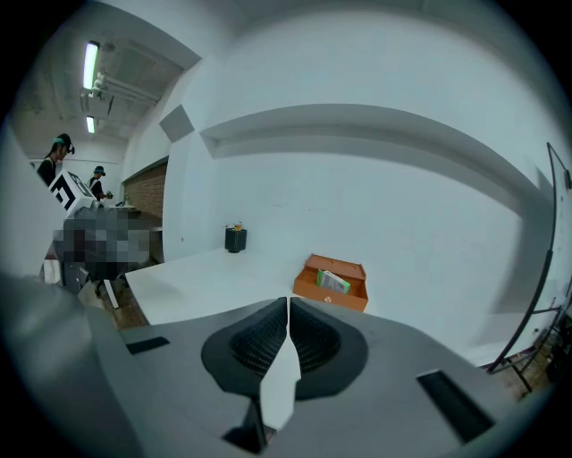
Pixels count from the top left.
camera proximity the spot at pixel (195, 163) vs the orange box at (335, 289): The orange box at (335, 289)
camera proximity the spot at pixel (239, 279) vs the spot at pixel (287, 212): The spot at pixel (239, 279)
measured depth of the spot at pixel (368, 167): 0.562 metres
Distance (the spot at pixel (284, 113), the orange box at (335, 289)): 0.823 metres
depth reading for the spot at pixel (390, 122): 0.441 metres
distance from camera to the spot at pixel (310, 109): 0.505 metres
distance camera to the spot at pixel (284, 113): 0.555 metres
